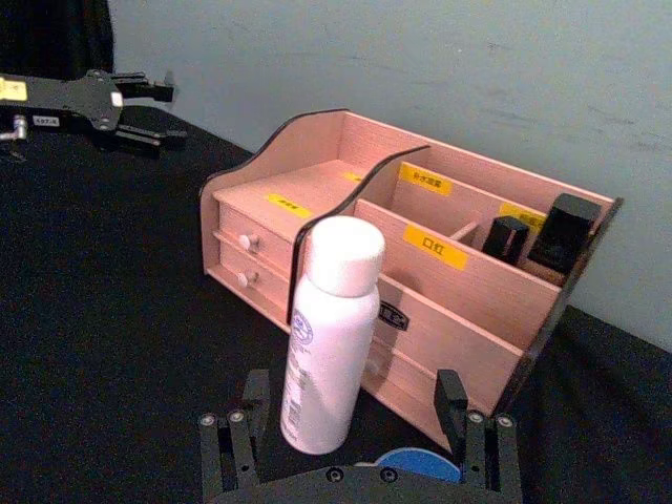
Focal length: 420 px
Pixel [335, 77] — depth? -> 548 mm
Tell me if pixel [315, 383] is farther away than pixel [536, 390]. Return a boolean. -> false
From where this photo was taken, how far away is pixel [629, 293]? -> 404 mm
